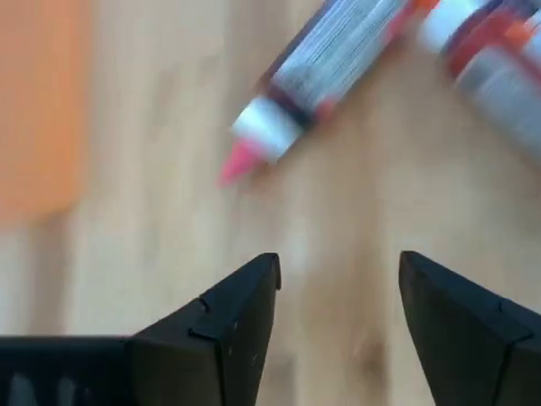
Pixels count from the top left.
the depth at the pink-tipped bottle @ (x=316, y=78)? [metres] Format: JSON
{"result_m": 0.156}

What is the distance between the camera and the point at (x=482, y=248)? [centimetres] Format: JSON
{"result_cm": 15.6}

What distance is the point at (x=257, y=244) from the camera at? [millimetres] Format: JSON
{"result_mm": 187}

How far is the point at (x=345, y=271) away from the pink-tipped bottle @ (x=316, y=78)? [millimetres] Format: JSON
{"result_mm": 90}

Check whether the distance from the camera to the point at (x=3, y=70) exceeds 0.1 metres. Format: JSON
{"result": true}

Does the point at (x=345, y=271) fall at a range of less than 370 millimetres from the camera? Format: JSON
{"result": true}

